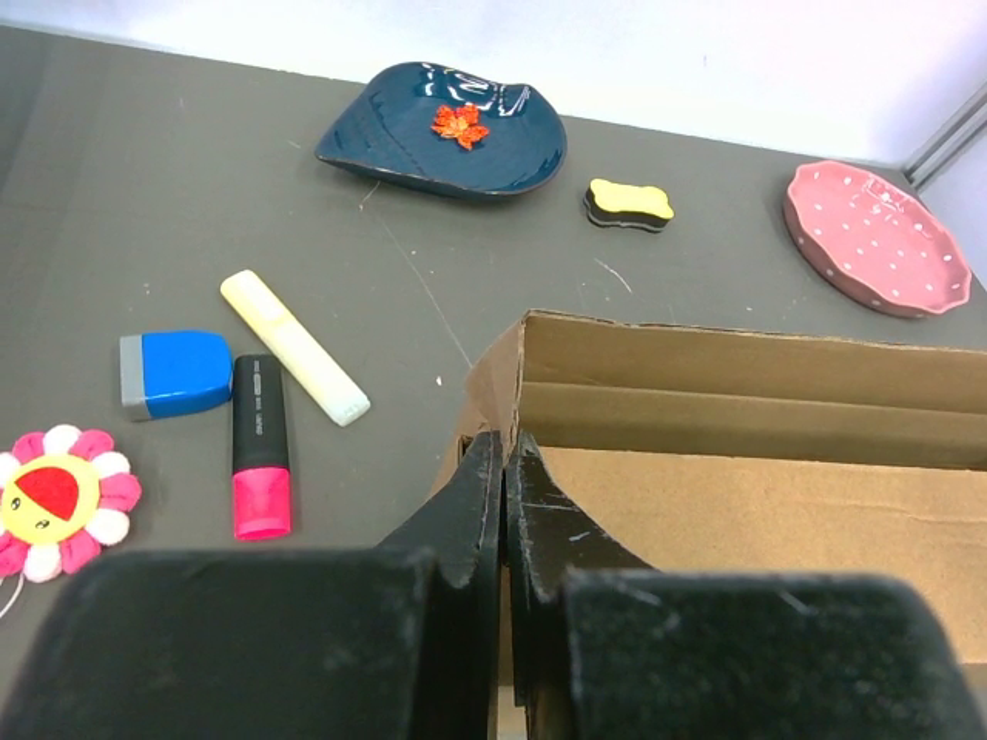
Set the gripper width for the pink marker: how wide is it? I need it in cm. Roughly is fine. 3 centimetres.
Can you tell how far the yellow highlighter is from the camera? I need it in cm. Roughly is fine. 35 centimetres.
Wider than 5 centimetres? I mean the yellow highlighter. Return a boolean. False
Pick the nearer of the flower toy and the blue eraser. The flower toy.
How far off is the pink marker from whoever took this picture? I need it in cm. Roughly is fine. 30 centimetres.
